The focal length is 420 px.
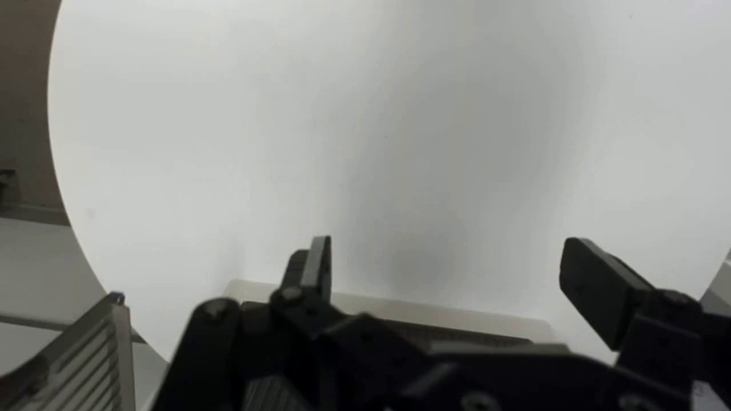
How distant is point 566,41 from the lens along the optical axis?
0.478m

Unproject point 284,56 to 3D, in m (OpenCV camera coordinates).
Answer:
(-0.101, -0.186, 0.519)

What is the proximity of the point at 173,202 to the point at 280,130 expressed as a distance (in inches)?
7.74

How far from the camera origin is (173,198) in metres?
0.602

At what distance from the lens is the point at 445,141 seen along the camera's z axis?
0.532 metres

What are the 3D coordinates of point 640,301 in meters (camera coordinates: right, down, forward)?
(0.079, 0.027, 0.120)

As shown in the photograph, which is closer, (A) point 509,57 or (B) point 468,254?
(A) point 509,57

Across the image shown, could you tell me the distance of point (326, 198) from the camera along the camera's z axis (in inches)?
22.72

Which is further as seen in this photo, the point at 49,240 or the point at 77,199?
the point at 49,240

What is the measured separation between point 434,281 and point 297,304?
20.14 inches

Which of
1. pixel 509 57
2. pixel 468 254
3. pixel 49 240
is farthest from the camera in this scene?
pixel 49 240

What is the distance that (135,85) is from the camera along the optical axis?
1.817 feet

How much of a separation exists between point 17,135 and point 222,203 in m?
1.299

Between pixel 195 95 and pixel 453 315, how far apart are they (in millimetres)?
462

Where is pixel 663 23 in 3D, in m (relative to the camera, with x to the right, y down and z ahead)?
(0.327, -0.201, 0.461)

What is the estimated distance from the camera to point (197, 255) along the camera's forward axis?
0.631 m

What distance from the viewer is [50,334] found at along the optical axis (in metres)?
0.910

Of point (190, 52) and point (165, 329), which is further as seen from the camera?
point (165, 329)

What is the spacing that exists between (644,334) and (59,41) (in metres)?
0.696

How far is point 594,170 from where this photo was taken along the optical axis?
1.718ft

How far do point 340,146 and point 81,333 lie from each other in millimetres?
371

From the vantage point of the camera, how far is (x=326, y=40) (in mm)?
507

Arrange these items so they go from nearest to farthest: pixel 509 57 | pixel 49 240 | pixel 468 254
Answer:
1. pixel 509 57
2. pixel 468 254
3. pixel 49 240
